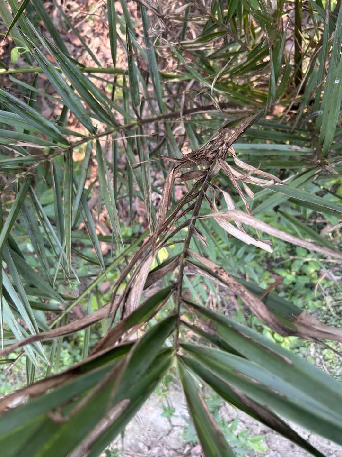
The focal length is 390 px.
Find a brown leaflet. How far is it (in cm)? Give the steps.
Location: (243, 294)
Edges: (188, 249), (288, 334)
Size in pixels = √((288 − 188)² + (334 − 249)²) = 131 px
Real size ≈ 15.0 cm
Distance from the camera = focal length × real size / size in pixels = 390 × 15.0 / 131 = 44.7 cm
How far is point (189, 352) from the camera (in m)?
0.482
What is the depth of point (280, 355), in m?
0.405
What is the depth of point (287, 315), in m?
0.456
